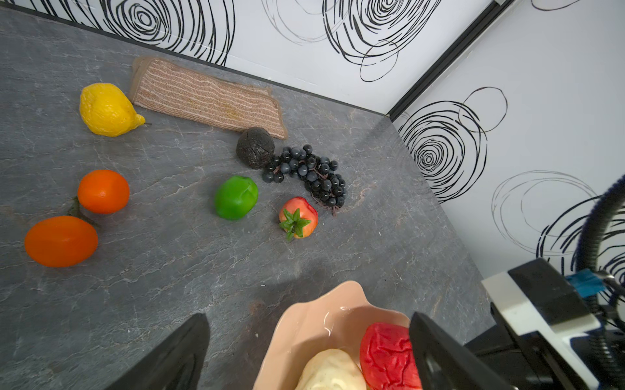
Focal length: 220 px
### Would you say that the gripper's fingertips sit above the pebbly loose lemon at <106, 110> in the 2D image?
no

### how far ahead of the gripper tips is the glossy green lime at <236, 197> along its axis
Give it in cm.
19.0

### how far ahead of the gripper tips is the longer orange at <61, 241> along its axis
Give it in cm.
9.1

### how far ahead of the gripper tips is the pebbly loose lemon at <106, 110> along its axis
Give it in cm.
20.3

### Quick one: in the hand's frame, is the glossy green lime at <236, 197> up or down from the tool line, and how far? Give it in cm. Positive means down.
3.6

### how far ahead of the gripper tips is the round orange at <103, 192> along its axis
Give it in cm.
13.7

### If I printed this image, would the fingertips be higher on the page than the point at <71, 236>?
no

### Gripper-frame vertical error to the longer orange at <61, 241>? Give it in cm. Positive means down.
2.5

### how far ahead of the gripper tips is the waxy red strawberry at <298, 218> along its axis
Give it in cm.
20.3

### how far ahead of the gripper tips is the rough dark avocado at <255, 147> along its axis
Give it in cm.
26.7

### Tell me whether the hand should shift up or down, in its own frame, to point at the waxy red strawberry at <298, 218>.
down

